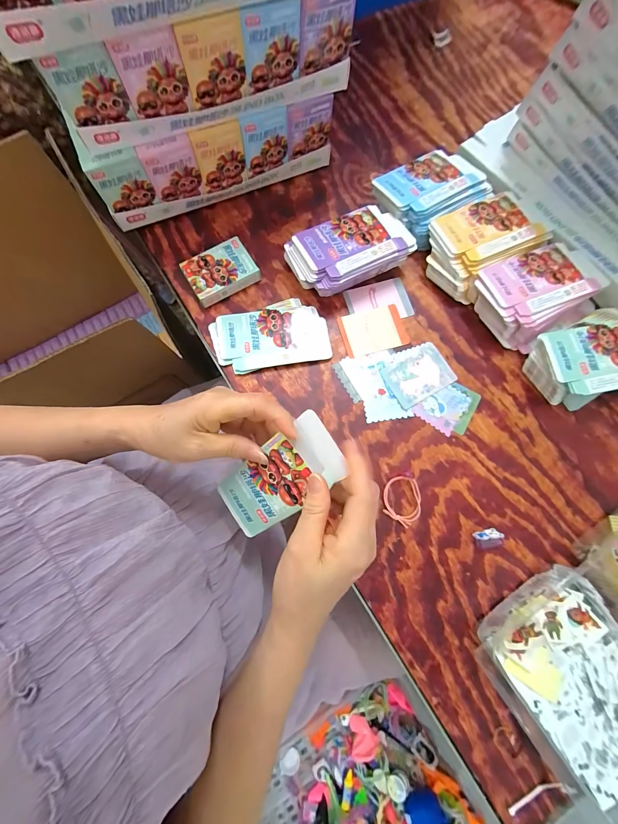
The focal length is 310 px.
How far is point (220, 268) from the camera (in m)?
0.423
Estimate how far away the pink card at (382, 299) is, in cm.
44.1
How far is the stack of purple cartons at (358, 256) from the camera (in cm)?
42.8
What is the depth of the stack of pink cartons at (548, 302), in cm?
41.7
